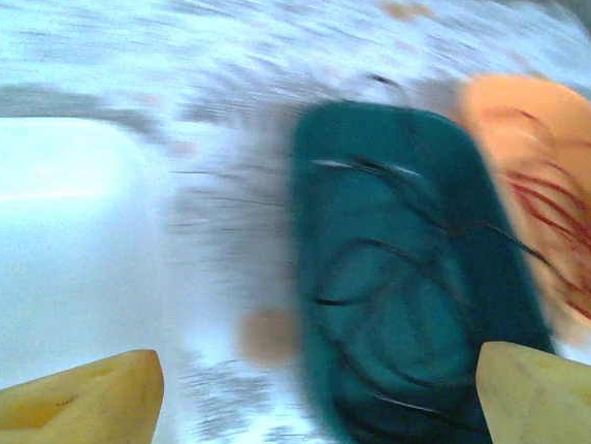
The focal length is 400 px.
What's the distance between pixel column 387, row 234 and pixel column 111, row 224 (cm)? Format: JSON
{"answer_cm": 20.7}
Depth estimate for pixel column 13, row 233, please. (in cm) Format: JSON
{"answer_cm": 26.3}
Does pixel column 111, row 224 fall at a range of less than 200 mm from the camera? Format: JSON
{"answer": false}
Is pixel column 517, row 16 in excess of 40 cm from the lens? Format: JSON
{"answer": true}
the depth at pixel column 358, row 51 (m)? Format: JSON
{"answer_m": 0.440}
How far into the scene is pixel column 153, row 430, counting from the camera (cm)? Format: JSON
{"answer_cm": 9.2}
